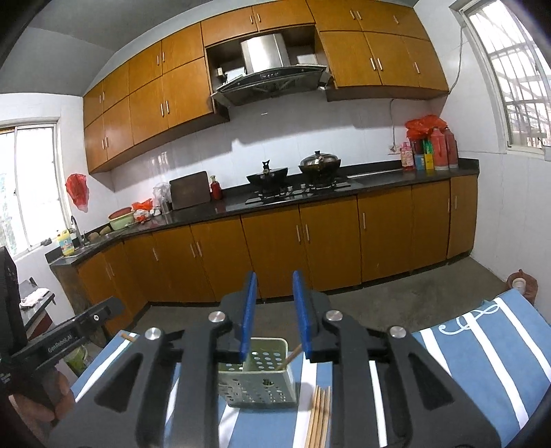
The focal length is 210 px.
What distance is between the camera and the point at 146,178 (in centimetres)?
195.6

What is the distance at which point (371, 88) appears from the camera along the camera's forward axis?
1275 mm

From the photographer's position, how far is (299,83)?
4.580 ft

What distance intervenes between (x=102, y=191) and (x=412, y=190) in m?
3.034

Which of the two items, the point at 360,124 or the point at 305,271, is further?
the point at 360,124

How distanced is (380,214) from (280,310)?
0.981 metres

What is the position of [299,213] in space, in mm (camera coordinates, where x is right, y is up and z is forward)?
(158, 74, 1336)

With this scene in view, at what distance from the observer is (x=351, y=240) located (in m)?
1.361

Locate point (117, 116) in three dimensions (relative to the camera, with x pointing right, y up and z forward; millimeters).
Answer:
(-1508, 1043, 1412)

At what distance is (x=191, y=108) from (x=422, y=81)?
74.80 inches

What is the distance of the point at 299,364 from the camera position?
1.186 feet

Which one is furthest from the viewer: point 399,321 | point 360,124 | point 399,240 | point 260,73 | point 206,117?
point 360,124

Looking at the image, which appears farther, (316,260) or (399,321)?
(316,260)

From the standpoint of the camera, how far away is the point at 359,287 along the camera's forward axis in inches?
58.94

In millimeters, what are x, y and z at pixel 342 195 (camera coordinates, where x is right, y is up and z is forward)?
(432, 183, 1282)

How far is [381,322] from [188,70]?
2317 mm

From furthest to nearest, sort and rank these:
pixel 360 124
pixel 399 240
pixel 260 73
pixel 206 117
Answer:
pixel 360 124 > pixel 206 117 > pixel 399 240 > pixel 260 73

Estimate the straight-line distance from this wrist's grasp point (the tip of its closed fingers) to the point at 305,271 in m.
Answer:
1.376

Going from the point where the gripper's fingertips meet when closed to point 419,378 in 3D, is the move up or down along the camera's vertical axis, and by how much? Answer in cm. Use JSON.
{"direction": "down", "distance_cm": 1.7}

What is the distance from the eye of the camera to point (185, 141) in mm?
1817

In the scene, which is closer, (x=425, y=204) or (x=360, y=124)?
(x=425, y=204)

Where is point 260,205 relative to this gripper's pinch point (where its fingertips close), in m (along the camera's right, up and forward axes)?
(-0.088, 0.162, 1.220)

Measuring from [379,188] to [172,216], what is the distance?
63.85 inches

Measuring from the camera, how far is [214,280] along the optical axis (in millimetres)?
1545

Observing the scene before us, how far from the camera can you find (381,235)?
133.0 centimetres

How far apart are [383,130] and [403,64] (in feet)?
2.218

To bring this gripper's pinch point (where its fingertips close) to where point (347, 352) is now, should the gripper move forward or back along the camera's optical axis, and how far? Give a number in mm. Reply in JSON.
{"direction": "back", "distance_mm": 70}
